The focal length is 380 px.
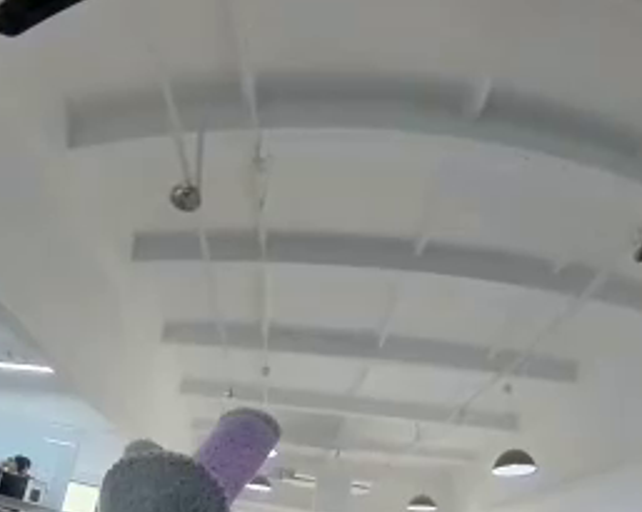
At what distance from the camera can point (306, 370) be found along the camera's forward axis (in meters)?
5.277

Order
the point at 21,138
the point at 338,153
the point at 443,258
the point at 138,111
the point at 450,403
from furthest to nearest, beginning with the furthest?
the point at 450,403 > the point at 443,258 > the point at 338,153 > the point at 138,111 > the point at 21,138

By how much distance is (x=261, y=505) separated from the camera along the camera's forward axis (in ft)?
19.075

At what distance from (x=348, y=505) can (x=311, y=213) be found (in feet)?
17.188

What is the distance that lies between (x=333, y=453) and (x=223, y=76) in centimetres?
616.3

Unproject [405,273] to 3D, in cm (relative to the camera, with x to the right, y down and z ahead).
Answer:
(79.6, 14.8, 386.1)

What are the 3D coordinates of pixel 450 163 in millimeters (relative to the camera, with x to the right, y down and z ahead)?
(987, -705, 3158)

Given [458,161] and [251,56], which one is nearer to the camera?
[251,56]

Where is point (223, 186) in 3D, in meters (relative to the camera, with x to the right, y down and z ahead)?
(-0.779, -0.610, 3.257)

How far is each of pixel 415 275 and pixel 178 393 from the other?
4323 millimetres

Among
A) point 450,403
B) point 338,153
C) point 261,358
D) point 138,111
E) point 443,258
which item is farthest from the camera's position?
point 450,403

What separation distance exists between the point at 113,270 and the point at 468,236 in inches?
135.67

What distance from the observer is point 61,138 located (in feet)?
8.224

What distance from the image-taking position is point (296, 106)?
2689 millimetres

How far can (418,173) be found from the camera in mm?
3250

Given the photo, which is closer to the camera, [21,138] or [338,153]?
[21,138]

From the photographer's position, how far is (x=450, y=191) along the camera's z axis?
11.048 ft

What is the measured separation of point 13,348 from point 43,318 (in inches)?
138.90

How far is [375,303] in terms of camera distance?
443.8 centimetres

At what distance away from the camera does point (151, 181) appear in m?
3.149

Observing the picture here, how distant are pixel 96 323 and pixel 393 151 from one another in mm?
2971

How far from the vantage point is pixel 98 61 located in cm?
224.4

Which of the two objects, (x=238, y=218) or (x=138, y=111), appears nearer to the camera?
(x=138, y=111)
